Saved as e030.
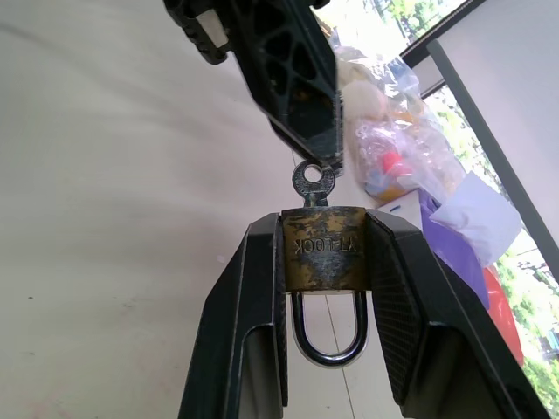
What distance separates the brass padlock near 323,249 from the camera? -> 3.6 in.
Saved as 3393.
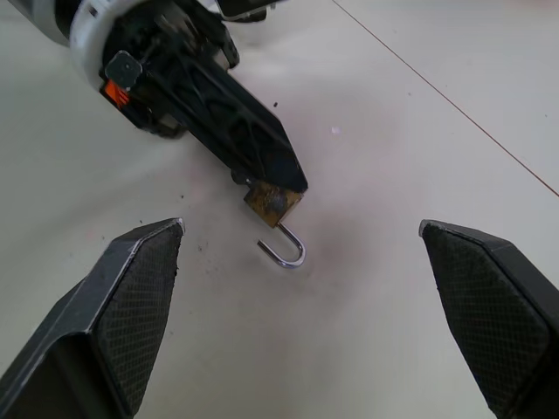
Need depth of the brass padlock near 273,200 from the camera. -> 6.8 in.
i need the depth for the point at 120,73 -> 5.1 in.
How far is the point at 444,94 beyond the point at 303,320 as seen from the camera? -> 4.2 in.
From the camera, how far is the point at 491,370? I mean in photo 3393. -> 2.8 in.
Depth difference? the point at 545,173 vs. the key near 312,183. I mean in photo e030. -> 20.0 in.
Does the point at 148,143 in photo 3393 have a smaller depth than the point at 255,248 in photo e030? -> No.
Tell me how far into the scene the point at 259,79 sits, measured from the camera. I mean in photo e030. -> 3.9 in.
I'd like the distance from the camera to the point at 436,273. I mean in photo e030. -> 2.5 in.
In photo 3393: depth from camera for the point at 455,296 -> 3.3 in.
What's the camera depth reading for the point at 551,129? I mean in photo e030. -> 24.3 in.
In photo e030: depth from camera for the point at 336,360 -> 3.9 in.
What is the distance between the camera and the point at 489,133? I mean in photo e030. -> 27.2 in.
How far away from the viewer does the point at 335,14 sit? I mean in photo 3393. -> 11.2 in.
